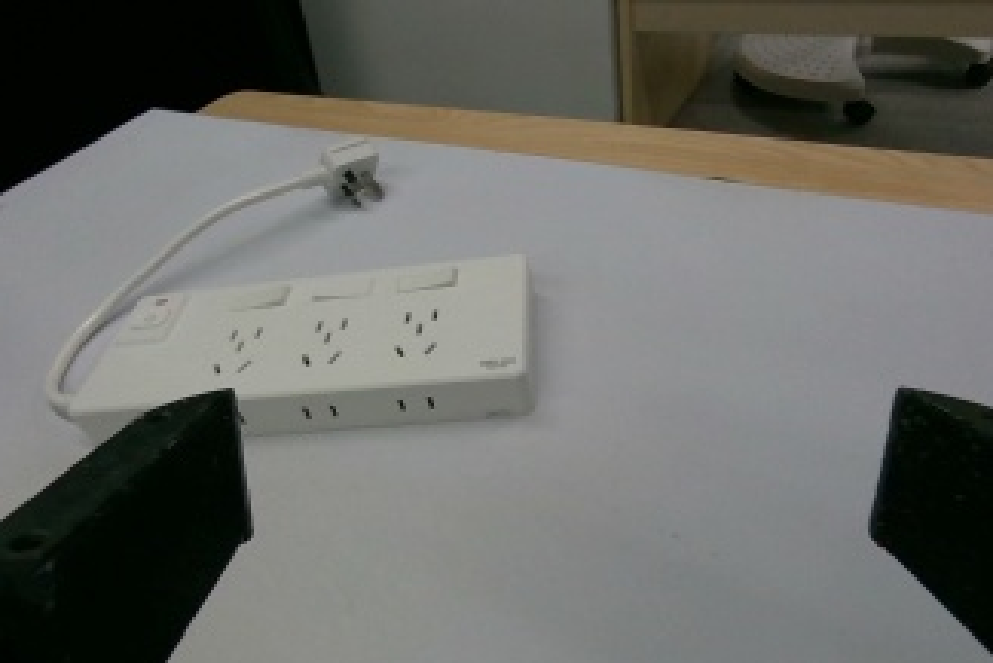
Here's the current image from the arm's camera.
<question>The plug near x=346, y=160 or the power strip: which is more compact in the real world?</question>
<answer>the plug</answer>
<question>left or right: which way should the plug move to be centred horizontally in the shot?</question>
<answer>right</answer>
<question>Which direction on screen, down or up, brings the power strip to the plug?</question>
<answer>up</answer>
